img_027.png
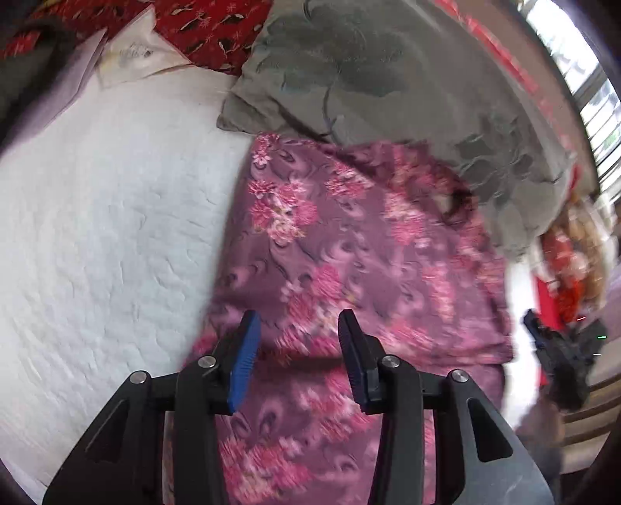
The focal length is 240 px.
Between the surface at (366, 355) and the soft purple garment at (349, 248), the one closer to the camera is the surface at (366, 355).
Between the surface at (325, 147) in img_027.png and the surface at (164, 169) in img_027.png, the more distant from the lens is the surface at (325, 147) in img_027.png.
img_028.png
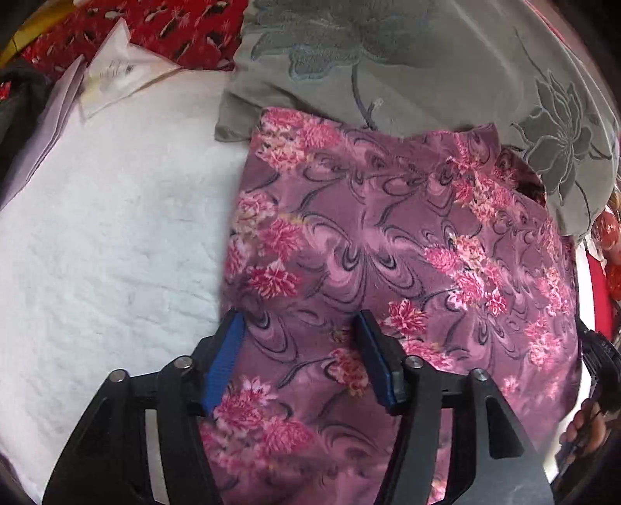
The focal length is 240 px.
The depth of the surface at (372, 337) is 9.2 cm.
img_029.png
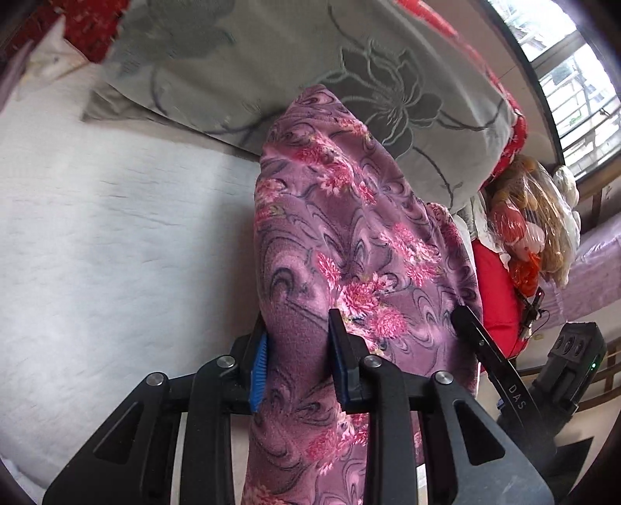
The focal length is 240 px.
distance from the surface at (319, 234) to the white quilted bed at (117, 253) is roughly 15.8 cm
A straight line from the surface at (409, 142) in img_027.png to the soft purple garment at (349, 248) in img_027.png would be 14.5 cm long.
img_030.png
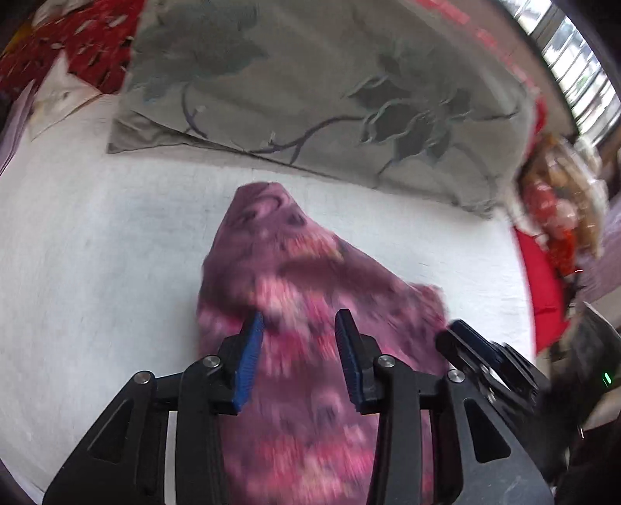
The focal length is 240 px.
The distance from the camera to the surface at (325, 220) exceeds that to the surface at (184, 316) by 8.5 cm.
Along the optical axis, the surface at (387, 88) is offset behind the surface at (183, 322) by 6.3 cm.
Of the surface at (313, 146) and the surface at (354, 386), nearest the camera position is the surface at (354, 386).
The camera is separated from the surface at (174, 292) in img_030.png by 15.5 cm.
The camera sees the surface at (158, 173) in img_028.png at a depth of 15.5 cm.
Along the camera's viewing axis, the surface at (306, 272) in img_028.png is 11.6 cm out.
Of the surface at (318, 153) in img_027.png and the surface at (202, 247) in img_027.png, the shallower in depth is the surface at (202, 247) in img_027.png.
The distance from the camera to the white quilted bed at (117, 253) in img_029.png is 14.7 cm.
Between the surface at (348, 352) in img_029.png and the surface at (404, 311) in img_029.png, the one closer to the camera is the surface at (348, 352) in img_029.png.
